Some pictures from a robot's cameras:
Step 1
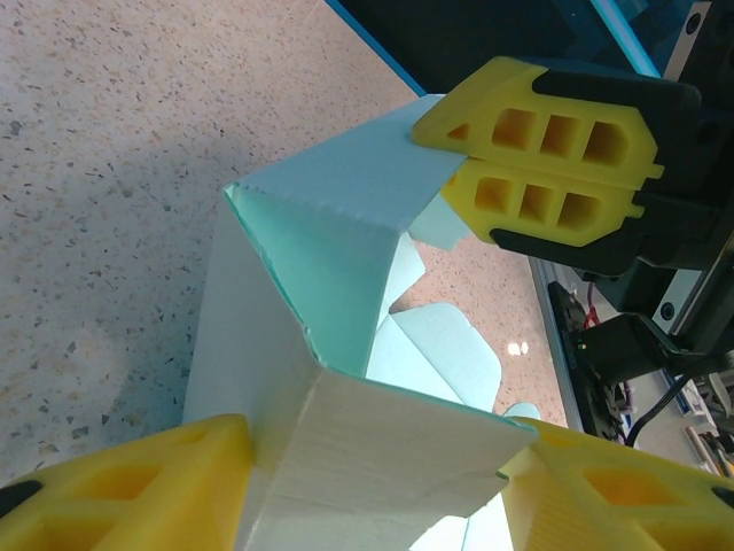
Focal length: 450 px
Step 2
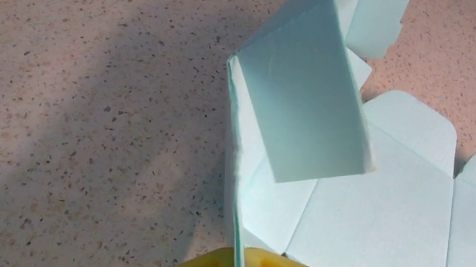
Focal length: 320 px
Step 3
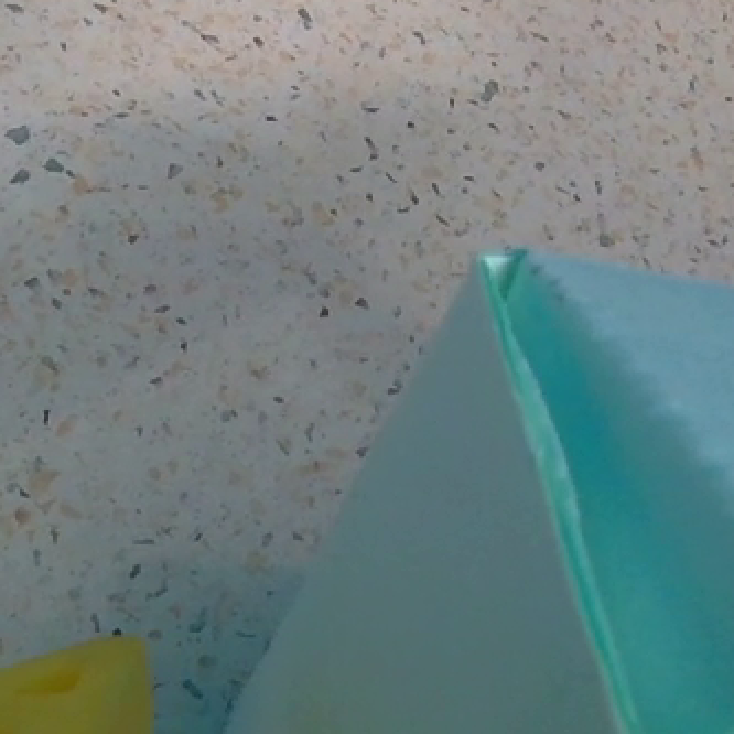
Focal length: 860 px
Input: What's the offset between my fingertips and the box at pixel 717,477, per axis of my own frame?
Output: 0.027m to the right, 0.042m up and 0.022m back.
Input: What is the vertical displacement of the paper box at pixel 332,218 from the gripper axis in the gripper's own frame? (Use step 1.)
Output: 0.043m up relative to the gripper axis.
